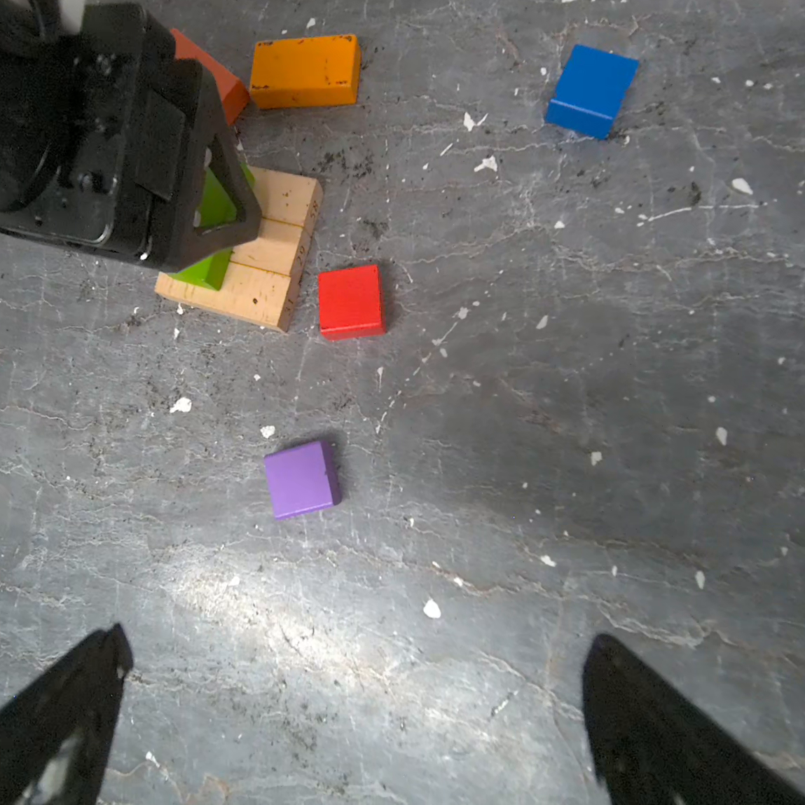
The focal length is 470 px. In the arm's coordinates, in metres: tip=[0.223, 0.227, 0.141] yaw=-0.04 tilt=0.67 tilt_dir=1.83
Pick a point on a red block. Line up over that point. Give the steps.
Red block: at (347, 289)
Going straight down, the gripper lands at: (413, 551)
Gap right in the picture ≈ -0.028 m
Gap up in the picture ≈ 0.116 m
Picture right, in the arm's axes = (cos(yaw), sin(yaw)) = (cos(-0.04), sin(-0.04)) = (0.999, -0.040)
Picture up, in the arm's axes = (-sin(yaw), cos(yaw)) = (0.040, 0.999)
Move = gap right * picture right + gap up * picture up = -0.028 * (0.999, -0.040) + 0.116 * (0.040, 0.999) = (-0.023, 0.117) m
New position = tip + move = (0.223, 0.227) + (-0.023, 0.117) = (0.200, 0.344) m
Length of the move = sqrt((-0.023)^2 + 0.117^2) = 0.119 m
Lined up before the move (within 0.02 m)? 0.119 >= 0.02, so no
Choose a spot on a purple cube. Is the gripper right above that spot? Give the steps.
Purple cube: at (300, 470)
Going straight down, the gripper lands at: (413, 551)
Gap right in the picture ≈ -0.050 m
Gap up in the picture ≈ 0.035 m
Picture right, in the arm's axes = (cos(yaw), sin(yaw)) = (cos(-0.04), sin(-0.04)) = (0.999, -0.040)
Picture up, in the arm's axes = (-sin(yaw), cos(yaw)) = (0.040, 0.999)
Move = gap right * picture right + gap up * picture up = -0.050 * (0.999, -0.040) + 0.035 * (0.040, 0.999) = (-0.049, 0.037) m
New position = tip + move = (0.223, 0.227) + (-0.049, 0.037) = (0.174, 0.264) m
Length of the move = sqrt((-0.049)^2 + 0.037^2) = 0.061 m
Lined up (within 0.02 m)? 0.061 >= 0.02, so no
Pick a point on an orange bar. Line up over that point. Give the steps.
Orange bar: at (305, 73)
Going straight down, the gripper lands at: (413, 551)
Gap right in the picture ≈ -0.049 m
Gap up in the picture ≈ 0.230 m
Picture right, in the arm's axes = (cos(yaw), sin(yaw)) = (cos(-0.04), sin(-0.04)) = (0.999, -0.040)
Picture up, in the arm's axes = (-sin(yaw), cos(yaw)) = (0.040, 0.999)
Move = gap right * picture right + gap up * picture up = -0.049 * (0.999, -0.040) + 0.230 * (0.040, 0.999) = (-0.040, 0.232) m
New position = tip + move = (0.223, 0.227) + (-0.040, 0.232) = (0.183, 0.459) m
Length of the move = sqrt((-0.040)^2 + 0.232^2) = 0.235 m
Lined up before the move (within 0.02 m)? 0.235 >= 0.02, so no
